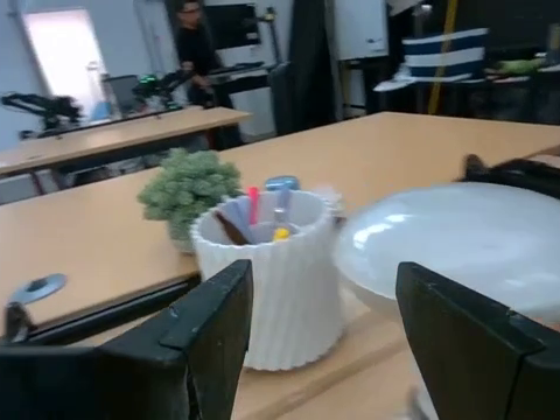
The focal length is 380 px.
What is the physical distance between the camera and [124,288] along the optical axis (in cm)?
49.9

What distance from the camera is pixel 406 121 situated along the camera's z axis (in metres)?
1.185

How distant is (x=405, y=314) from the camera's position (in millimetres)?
98

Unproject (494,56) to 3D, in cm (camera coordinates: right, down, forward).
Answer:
(116.7, -83.6, 203.2)

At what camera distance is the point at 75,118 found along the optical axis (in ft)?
9.685

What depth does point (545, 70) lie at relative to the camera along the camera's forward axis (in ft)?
5.748

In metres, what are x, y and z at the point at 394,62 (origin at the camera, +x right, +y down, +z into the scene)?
(1.073, -1.376, 3.507)

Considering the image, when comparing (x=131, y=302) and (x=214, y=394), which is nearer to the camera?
(x=214, y=394)

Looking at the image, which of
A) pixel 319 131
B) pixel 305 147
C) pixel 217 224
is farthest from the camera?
pixel 319 131

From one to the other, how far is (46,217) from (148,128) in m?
1.607

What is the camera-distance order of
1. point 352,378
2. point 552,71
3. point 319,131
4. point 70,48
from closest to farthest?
point 352,378 < point 319,131 < point 552,71 < point 70,48

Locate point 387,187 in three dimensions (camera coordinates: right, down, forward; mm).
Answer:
(197, -41, 686)

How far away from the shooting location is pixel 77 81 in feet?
12.429

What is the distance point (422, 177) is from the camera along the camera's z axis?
702 mm

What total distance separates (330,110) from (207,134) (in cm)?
176.8

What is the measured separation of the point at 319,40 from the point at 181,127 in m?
1.866

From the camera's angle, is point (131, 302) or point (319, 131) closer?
point (131, 302)

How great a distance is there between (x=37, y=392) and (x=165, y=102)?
131.98 inches

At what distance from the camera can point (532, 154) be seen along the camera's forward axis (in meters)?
0.733

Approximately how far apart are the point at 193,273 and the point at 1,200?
226.3 centimetres

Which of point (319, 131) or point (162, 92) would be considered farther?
point (162, 92)

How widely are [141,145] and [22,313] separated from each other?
1846 mm

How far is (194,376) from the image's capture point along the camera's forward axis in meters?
0.058
